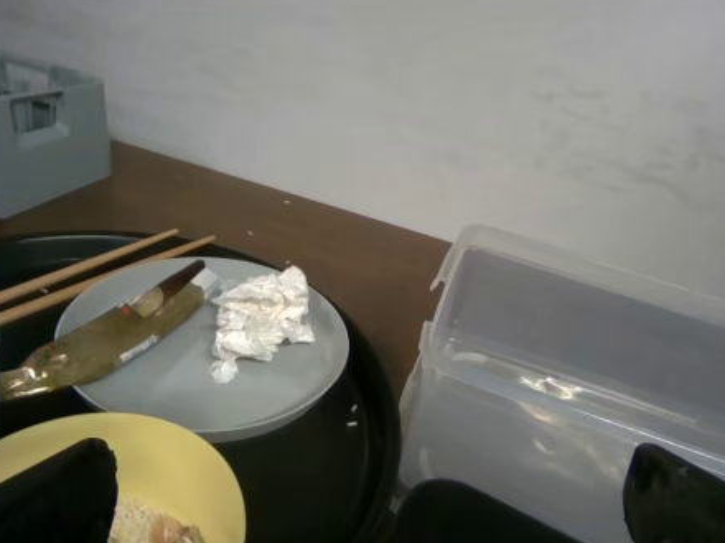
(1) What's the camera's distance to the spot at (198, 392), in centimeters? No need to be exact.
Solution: The depth is 33 cm.
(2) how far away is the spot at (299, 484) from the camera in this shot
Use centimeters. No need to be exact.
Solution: 29 cm from the camera.
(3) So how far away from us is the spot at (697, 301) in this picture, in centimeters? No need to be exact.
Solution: Maybe 38 cm.
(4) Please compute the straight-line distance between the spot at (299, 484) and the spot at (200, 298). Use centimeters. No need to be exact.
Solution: approx 16 cm
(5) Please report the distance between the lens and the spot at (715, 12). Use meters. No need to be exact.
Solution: The depth is 0.47 m.
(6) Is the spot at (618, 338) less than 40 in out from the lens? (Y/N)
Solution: Y
